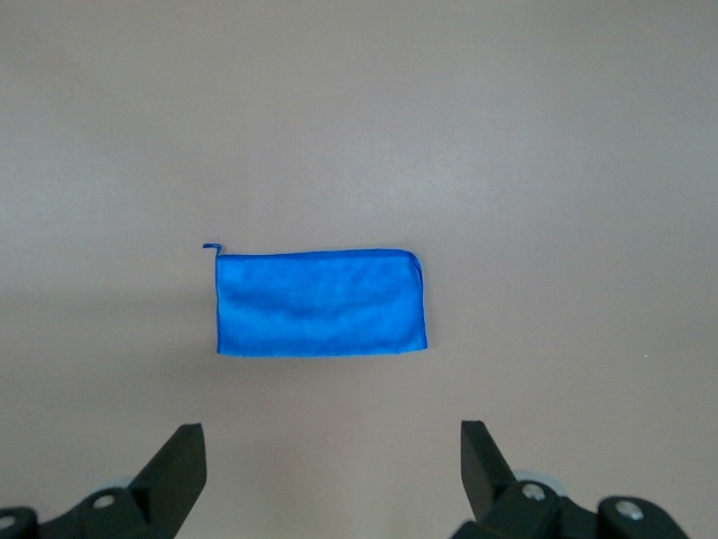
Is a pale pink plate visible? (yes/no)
no
What's the length of the vector from pixel column 432, row 46 to pixel column 211, row 239 in inches? Leave out the unit.
16.1
What's the distance from my viewpoint to pixel column 403, row 281 in inches? Leave out the unit.
24.6
How far is pixel column 607, row 208 from the towel seen at column 323, row 302 in inches? Leave out the unit.
16.9
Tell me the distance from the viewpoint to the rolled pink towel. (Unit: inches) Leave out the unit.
no rolled pink towel visible
